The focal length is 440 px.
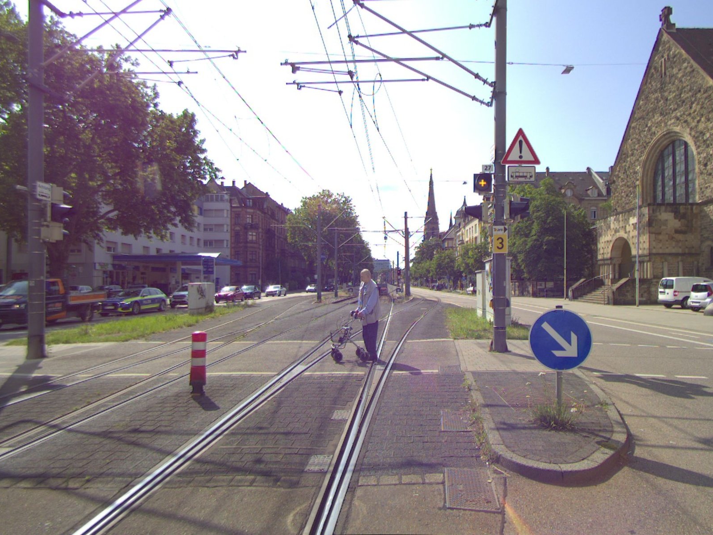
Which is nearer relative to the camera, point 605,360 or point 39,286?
point 605,360

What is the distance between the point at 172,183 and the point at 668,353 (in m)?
33.3

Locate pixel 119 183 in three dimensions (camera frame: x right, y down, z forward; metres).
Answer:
(-20.53, -6.96, 39.68)

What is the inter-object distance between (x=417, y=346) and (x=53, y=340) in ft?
30.2

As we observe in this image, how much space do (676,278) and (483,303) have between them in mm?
16711

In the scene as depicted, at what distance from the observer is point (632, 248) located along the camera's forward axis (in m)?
31.2

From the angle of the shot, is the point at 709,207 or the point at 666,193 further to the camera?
the point at 666,193

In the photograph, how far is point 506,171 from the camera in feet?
29.4

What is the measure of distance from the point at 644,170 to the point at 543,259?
11.5 meters

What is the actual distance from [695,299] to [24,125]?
28181 mm

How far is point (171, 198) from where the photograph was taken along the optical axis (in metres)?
37.1

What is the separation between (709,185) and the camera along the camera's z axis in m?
28.1

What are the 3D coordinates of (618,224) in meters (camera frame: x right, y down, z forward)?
(20.47, -3.27, 32.95)

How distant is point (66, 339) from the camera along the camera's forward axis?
457 inches

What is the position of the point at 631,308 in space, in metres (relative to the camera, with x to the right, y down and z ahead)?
(14.28, 2.05, 21.85)

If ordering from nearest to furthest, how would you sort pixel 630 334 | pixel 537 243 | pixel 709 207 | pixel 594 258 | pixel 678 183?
pixel 630 334 → pixel 709 207 → pixel 678 183 → pixel 594 258 → pixel 537 243

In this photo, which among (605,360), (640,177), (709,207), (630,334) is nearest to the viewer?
(605,360)

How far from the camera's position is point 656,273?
29467mm

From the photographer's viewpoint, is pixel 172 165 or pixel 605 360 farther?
pixel 172 165

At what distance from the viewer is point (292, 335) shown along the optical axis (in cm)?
1154

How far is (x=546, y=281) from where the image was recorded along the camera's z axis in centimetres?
4489

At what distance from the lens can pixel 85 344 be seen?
10.6m

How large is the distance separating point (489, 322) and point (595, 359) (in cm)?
542
